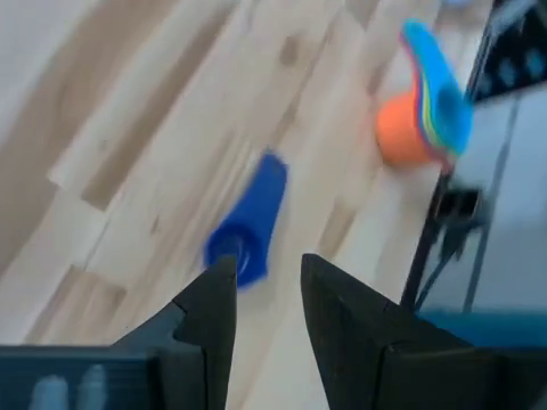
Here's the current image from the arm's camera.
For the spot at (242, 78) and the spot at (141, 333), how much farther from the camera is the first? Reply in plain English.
From the viewpoint, the spot at (242, 78) is farther than the spot at (141, 333) by approximately 27 centimeters.
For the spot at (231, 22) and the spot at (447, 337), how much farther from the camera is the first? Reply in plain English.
From the viewpoint, the spot at (231, 22) is farther than the spot at (447, 337) by approximately 26 centimeters.
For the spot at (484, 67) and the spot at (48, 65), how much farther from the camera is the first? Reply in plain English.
From the viewpoint, the spot at (484, 67) is farther than the spot at (48, 65) by approximately 33 centimeters.
